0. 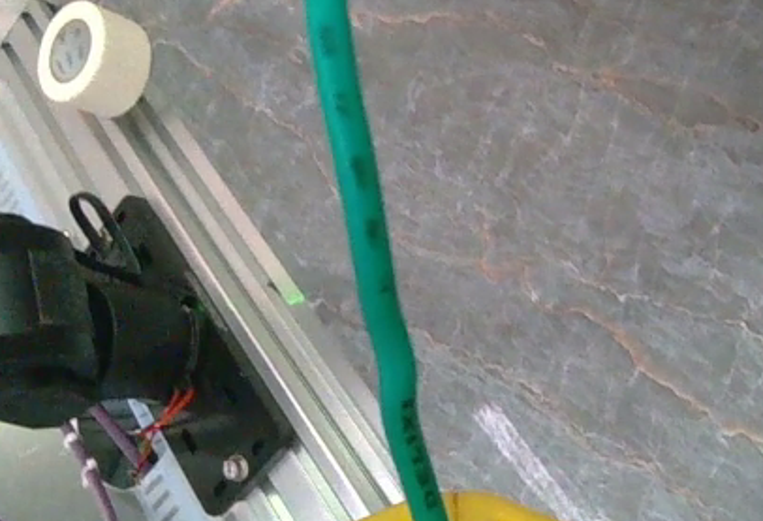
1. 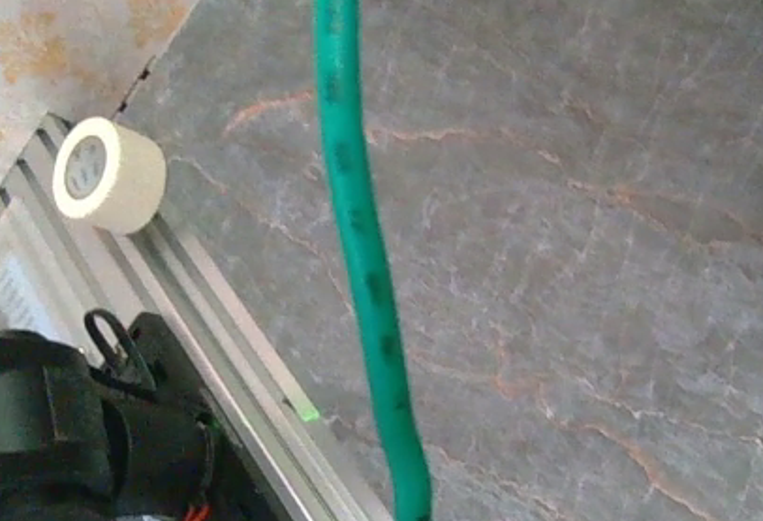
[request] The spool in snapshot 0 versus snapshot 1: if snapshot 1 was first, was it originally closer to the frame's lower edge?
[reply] yes
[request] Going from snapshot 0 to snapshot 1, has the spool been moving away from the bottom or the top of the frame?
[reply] the top
